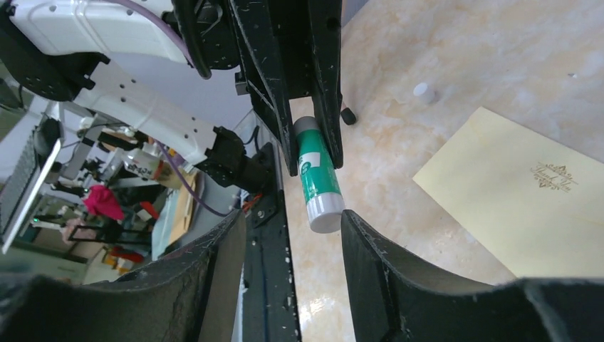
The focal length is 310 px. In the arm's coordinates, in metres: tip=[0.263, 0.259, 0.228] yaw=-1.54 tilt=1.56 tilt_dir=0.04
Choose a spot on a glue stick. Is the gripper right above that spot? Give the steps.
Glue stick: at (323, 199)
Going straight down, the gripper lands at: (305, 221)
Error right in the picture ~ 0.013 m
Error up in the picture ~ 0.007 m
Picture right, in the arm's axes = (cos(yaw), sin(yaw)) = (cos(-1.54), sin(-1.54)) = (0.031, -1.000)
Picture up, in the arm's axes = (-sin(yaw), cos(yaw)) = (1.000, 0.031)
Move = error right * picture right + error up * picture up = 0.013 * (0.031, -1.000) + 0.007 * (1.000, 0.031) = (0.007, -0.013) m
Target = tip + move = (0.263, 0.259) + (0.007, -0.013) = (0.270, 0.246) m
Length of the move = sqrt(0.007**2 + (-0.013)**2) = 0.015 m
Lined up (within 0.02 m)? 0.015 < 0.02, so yes
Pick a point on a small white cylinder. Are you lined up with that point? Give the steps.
Small white cylinder: at (424, 92)
Going straight down, the gripper lands at: (305, 221)
Error right in the picture ~ 0.042 m
Error up in the picture ~ 0.248 m
Picture right, in the arm's axes = (cos(yaw), sin(yaw)) = (cos(-1.54), sin(-1.54)) = (0.031, -1.000)
Picture up, in the arm's axes = (-sin(yaw), cos(yaw)) = (1.000, 0.031)
Move = error right * picture right + error up * picture up = 0.042 * (0.031, -1.000) + 0.248 * (1.000, 0.031) = (0.249, -0.034) m
Target = tip + move = (0.263, 0.259) + (0.249, -0.034) = (0.512, 0.225) m
Length of the move = sqrt(0.249**2 + (-0.034)**2) = 0.251 m
Lined up (within 0.02 m)? 0.251 >= 0.02, so no
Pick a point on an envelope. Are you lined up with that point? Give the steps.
Envelope: at (516, 185)
Going straight down, the gripper lands at: (305, 221)
Error right in the picture ~ 0.080 m
Error up in the picture ~ 0.090 m
Picture right, in the arm's axes = (cos(yaw), sin(yaw)) = (cos(-1.54), sin(-1.54)) = (0.031, -1.000)
Picture up, in the arm's axes = (-sin(yaw), cos(yaw)) = (1.000, 0.031)
Move = error right * picture right + error up * picture up = 0.080 * (0.031, -1.000) + 0.090 * (1.000, 0.031) = (0.092, -0.077) m
Target = tip + move = (0.263, 0.259) + (0.092, -0.077) = (0.355, 0.182) m
Length of the move = sqrt(0.092**2 + (-0.077)**2) = 0.120 m
Lined up (within 0.02 m)? 0.120 >= 0.02, so no
